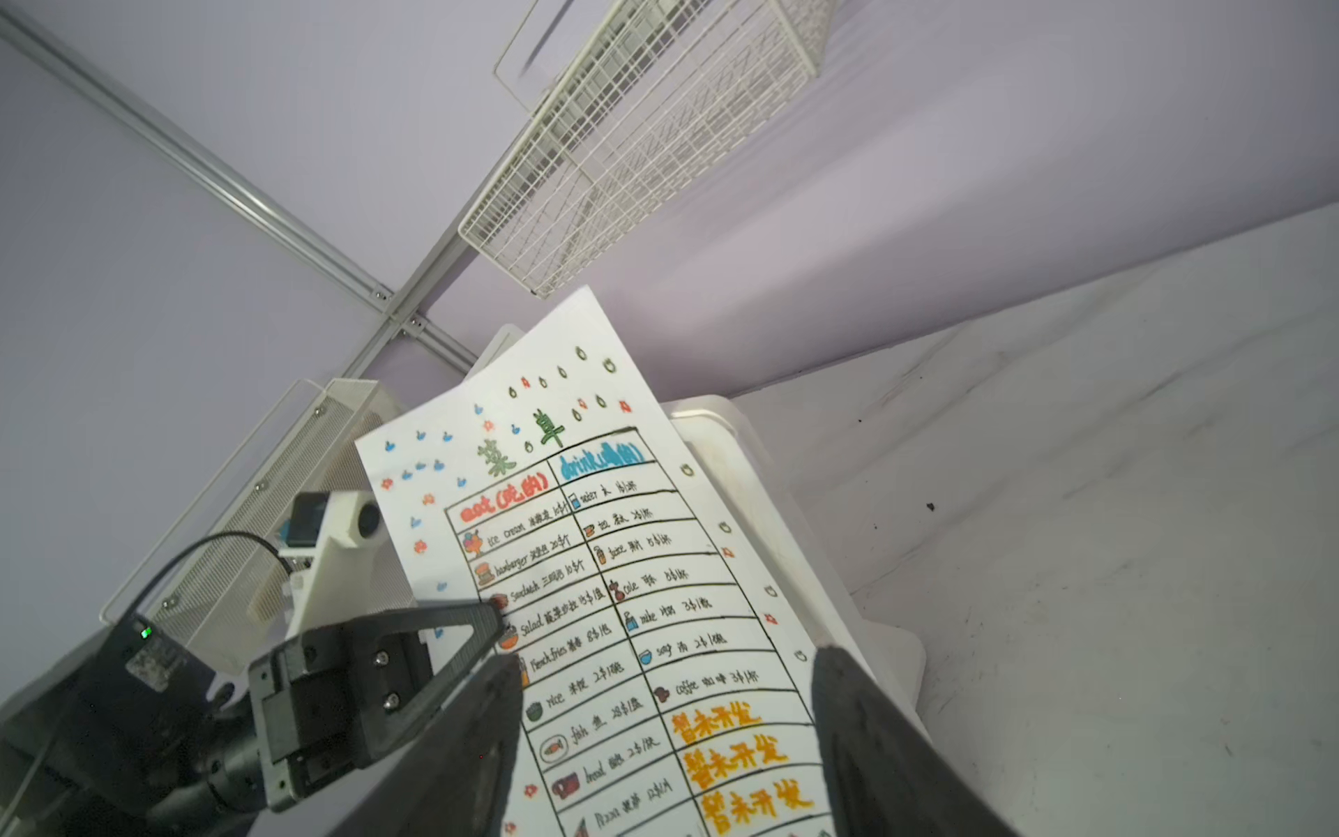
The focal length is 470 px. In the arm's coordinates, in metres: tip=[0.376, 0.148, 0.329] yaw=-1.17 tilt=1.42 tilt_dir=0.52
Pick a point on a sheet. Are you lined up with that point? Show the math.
Sheet: at (615, 545)
Where the gripper would land if lowered vertically: below the image
Offset right in the image: about -0.085 m
Offset up in the image: about 0.108 m
Image right, in the arm's axes = (cos(yaw), sin(yaw)) = (cos(-1.17), sin(-1.17)) = (0.390, -0.921)
Image up, in the arm's axes = (-sin(yaw), cos(yaw)) = (0.921, 0.390)
Move = offset right * image right + offset up * image up = -0.085 * (0.390, -0.921) + 0.108 * (0.921, 0.390) = (0.066, 0.120) m
Goal = tip + move = (0.376, 0.148) + (0.066, 0.120) = (0.442, 0.268) m
Length of the move = sqrt(0.066^2 + 0.120^2) = 0.137 m
Lined up (within 0.02 m)? 0.137 >= 0.02, so no
